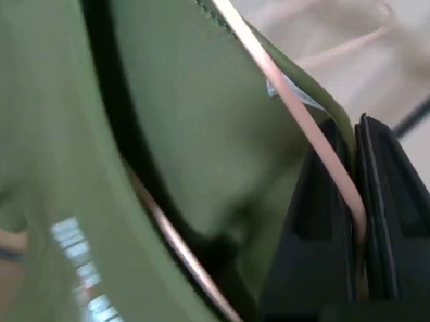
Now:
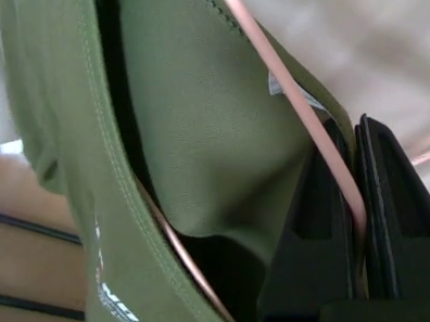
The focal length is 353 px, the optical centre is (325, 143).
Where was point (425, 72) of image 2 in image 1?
[366, 21]
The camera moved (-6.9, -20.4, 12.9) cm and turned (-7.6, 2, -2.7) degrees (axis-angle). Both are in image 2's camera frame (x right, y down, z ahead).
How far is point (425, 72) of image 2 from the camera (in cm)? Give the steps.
In image 1: (366, 21)
Lens distortion: small
Without the rotation = (366, 21) rotated by (7.6, -2, 2.7) degrees = (363, -32)
Shift in y = -32 − 72 = -104 px
Pixels from centre = -32 − 143 = -175 px
Depth = (focal length × move down − pixels from centre × move ahead) ÷ shift = (353 × (-20.4) − (-175) × 12.9) ÷ (-104) = (-7201.2 − (-2257.5)) ÷ (-104) = -4943.7 ÷ (-104) = 47.5 cm
